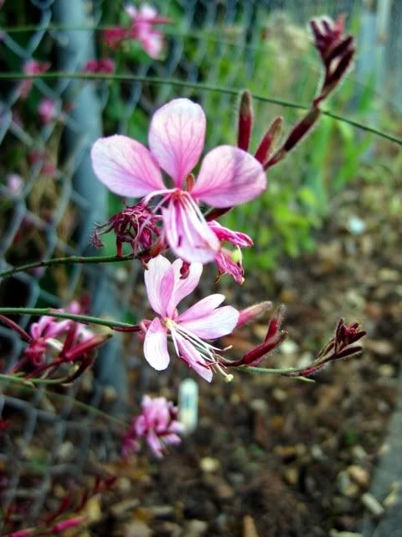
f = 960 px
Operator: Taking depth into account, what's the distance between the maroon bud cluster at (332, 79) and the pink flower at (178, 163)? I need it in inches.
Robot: Roughly 1.3 inches in a straight line.
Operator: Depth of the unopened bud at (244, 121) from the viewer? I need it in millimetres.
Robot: I'd estimate 176 millimetres.
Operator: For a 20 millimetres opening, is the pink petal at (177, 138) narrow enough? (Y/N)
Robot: Y
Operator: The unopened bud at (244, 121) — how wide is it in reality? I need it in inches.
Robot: roughly 0.1 inches
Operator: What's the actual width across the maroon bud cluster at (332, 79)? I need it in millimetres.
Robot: 14 millimetres, roughly.
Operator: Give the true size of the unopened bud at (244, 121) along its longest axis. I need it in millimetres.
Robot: Best guess, 11 millimetres.
